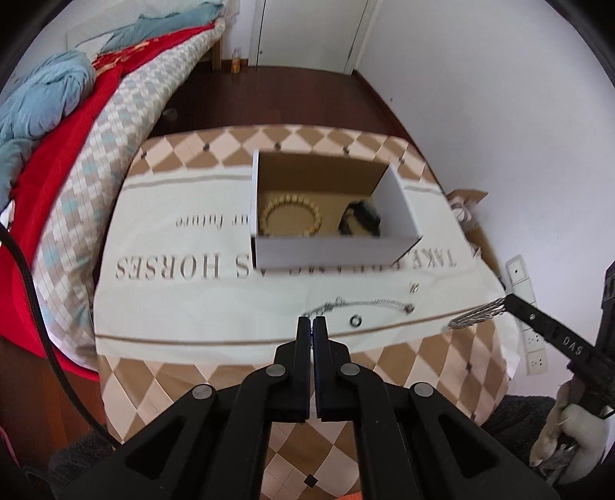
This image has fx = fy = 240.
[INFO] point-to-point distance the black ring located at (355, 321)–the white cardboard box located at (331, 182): 185 mm.
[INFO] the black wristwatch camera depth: 296 mm.
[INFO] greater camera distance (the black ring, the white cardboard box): The white cardboard box.
